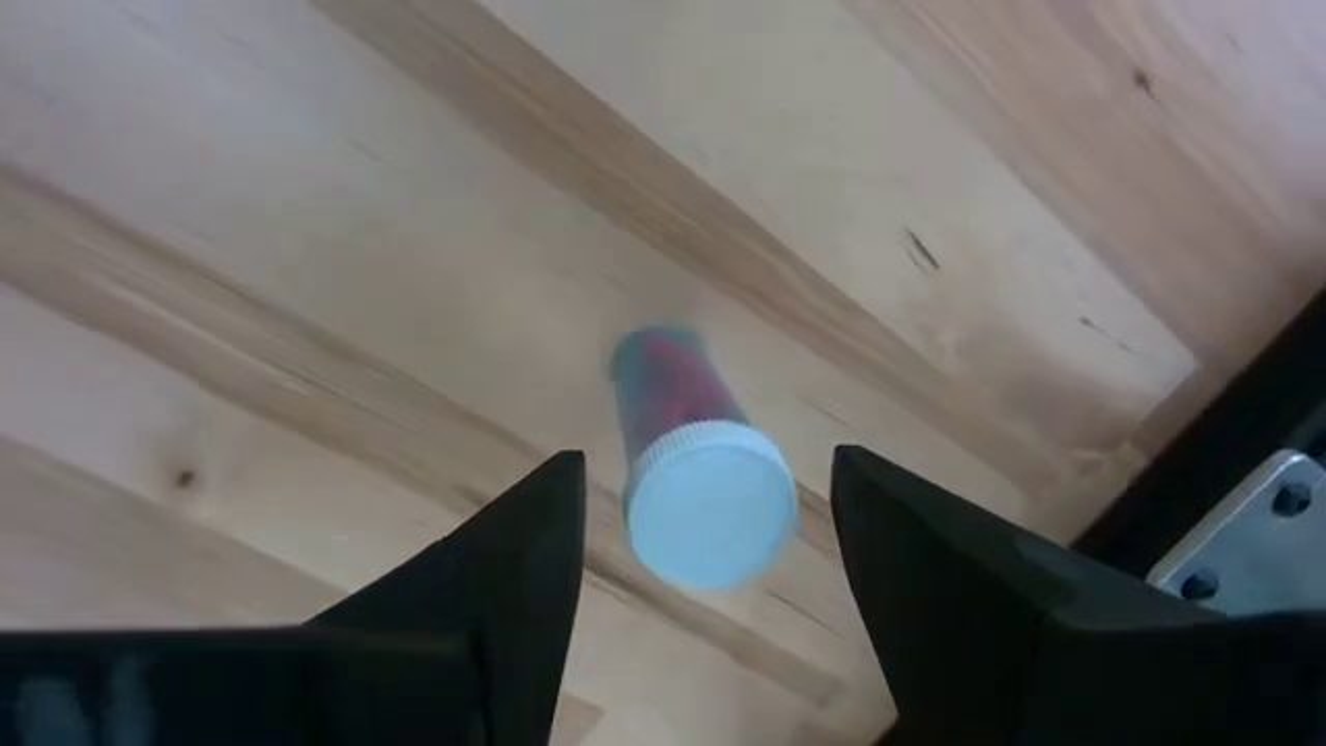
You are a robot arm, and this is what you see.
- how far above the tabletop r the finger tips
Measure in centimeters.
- The drop is 5.6 centimetres.
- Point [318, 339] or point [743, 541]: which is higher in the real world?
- Point [743, 541] is higher.
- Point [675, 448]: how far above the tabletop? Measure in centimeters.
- It's 7.1 centimetres up.
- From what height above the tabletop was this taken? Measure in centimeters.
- It's 15.2 centimetres up.
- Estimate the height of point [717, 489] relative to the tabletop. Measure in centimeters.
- Its height is 7.1 centimetres.
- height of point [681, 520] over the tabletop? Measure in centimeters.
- Its height is 7.2 centimetres.
